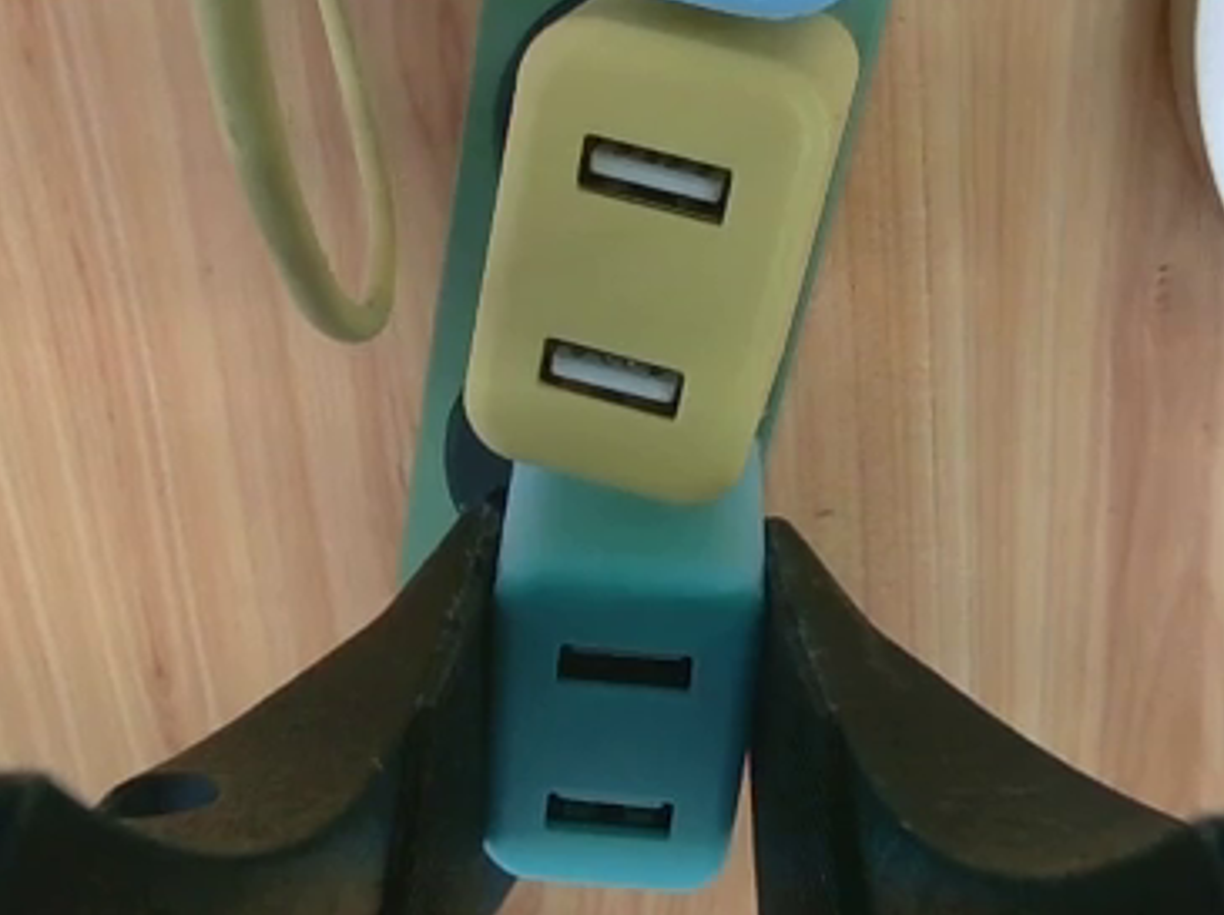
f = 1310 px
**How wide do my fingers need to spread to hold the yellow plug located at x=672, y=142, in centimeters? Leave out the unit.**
2.5

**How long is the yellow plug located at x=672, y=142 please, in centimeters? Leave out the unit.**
3.9

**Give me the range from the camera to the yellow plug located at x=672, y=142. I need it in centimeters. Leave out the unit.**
10.0

